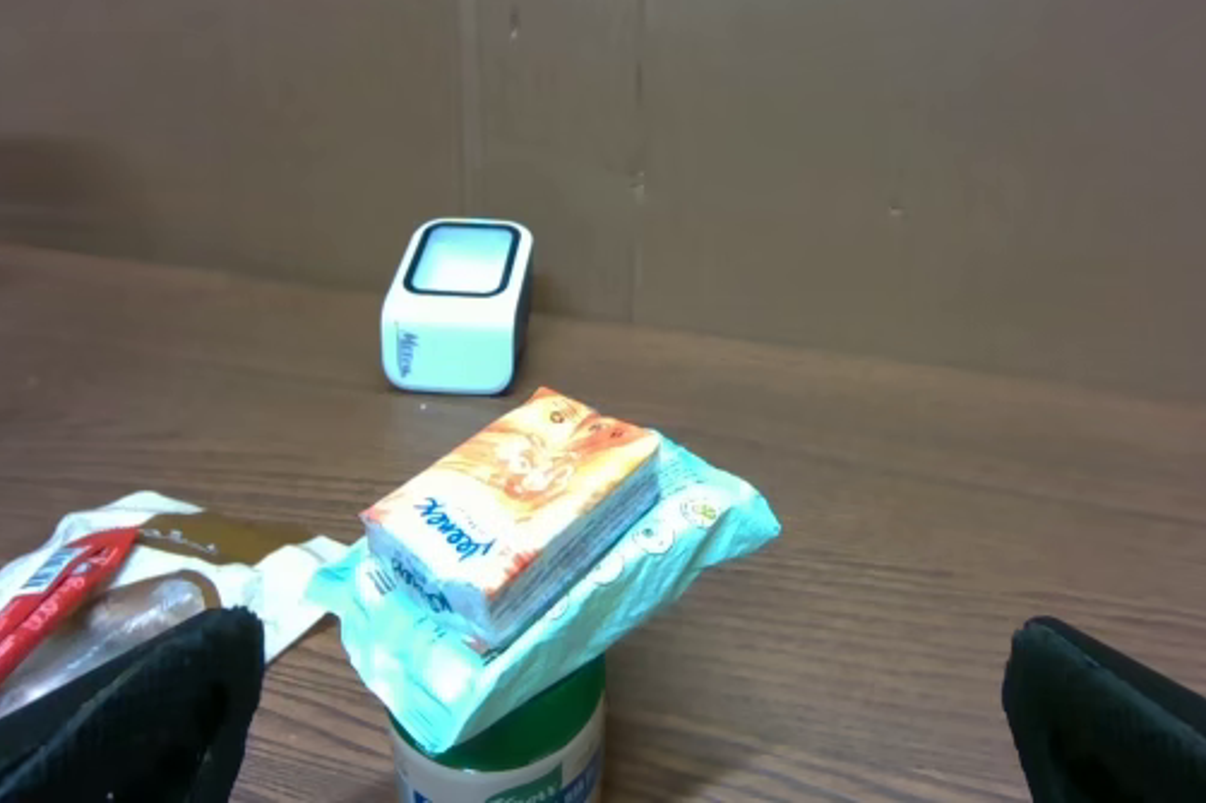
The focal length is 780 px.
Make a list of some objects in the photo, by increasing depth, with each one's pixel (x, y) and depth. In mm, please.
- light blue plastic packet: [426, 674], 198 mm
- orange and white box: [491, 534], 203 mm

